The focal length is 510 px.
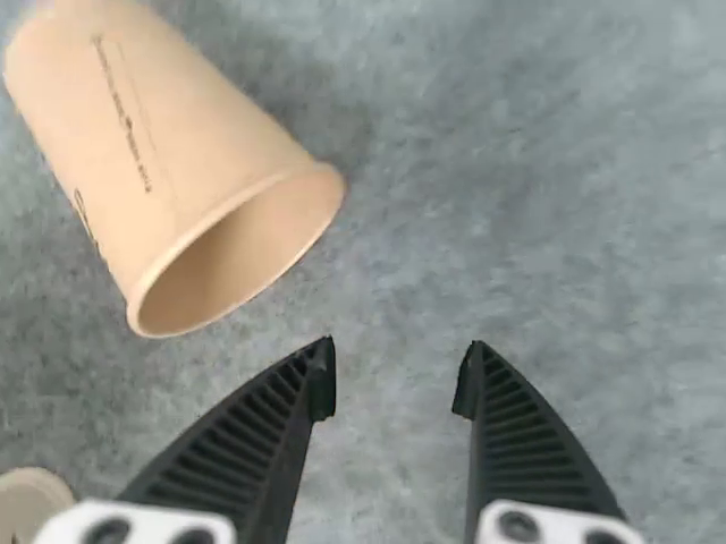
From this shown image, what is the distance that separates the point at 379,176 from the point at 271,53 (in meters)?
0.060

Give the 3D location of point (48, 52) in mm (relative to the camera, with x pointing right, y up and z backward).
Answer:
(-92, 62, -144)

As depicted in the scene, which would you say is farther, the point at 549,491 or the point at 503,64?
the point at 503,64

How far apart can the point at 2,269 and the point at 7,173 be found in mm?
37

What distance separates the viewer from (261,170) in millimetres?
128

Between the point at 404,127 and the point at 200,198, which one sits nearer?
the point at 200,198

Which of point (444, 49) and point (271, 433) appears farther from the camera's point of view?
point (444, 49)

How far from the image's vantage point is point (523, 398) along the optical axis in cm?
10.8

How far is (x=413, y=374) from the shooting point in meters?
0.192

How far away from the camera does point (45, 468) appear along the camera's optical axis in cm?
20.5

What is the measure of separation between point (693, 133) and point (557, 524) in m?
0.160

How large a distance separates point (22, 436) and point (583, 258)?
0.229 m

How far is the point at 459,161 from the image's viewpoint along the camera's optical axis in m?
0.187

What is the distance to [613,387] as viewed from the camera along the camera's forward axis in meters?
0.187

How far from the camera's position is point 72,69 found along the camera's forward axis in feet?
0.458

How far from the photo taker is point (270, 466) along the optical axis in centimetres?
8.9

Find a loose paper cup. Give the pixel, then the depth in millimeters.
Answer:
(149, 170), 126 millimeters

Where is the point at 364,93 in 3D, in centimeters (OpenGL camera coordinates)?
(-0.4, 6.6, -18.8)
